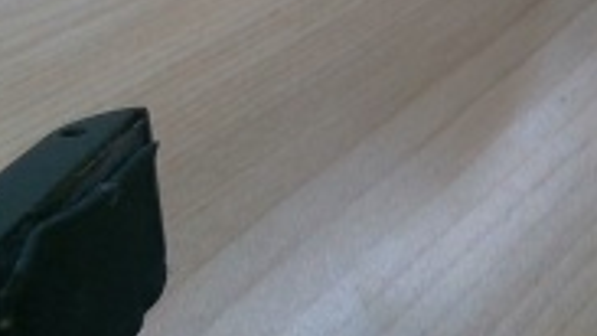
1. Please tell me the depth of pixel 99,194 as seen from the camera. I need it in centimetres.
8.7 cm
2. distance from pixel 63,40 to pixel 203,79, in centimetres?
3.9 cm
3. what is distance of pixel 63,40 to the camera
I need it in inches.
7.6 in
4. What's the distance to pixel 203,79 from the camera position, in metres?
0.181 m
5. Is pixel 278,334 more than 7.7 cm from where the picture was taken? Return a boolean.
true
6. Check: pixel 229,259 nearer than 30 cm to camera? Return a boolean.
true
